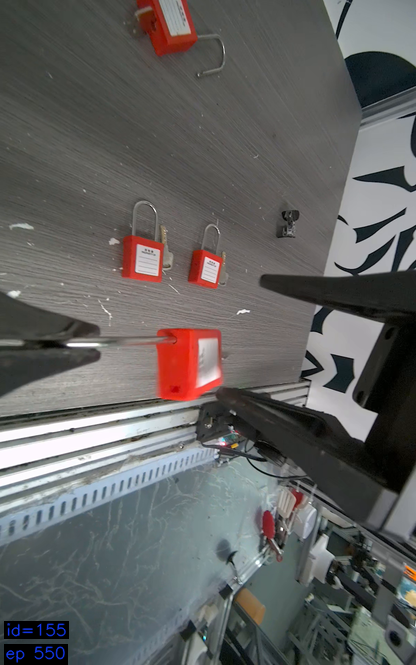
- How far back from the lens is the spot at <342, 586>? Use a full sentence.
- The camera sees the spot at <342, 586> at a depth of 92.9 centimeters.
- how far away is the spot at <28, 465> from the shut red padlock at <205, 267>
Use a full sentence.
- A string stretched from the shut red padlock at <205, 267> to the spot at <28, 465> would measure 29.9 centimeters.
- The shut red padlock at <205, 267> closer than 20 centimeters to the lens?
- No.
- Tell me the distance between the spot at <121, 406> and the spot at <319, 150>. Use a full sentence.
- The straight-line distance between the spot at <121, 406> and the spot at <319, 150> is 61.7 centimeters.
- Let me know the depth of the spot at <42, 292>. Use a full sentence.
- The distance from the camera to the spot at <42, 292> is 22.2 centimeters.
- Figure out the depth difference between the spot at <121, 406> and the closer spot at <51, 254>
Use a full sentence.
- In this image, the spot at <121, 406> is behind the spot at <51, 254> by roughly 8.8 centimeters.
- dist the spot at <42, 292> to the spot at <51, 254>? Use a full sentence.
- The estimated distance from the spot at <51, 254> to the spot at <42, 292> is 3.8 centimeters.
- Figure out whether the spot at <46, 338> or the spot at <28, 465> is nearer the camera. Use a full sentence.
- Between the spot at <28, 465> and the spot at <46, 338>, the one closer to the camera is the spot at <46, 338>.
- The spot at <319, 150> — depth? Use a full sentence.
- Along the camera's viewing axis, the spot at <319, 150> is 49.2 centimeters out.
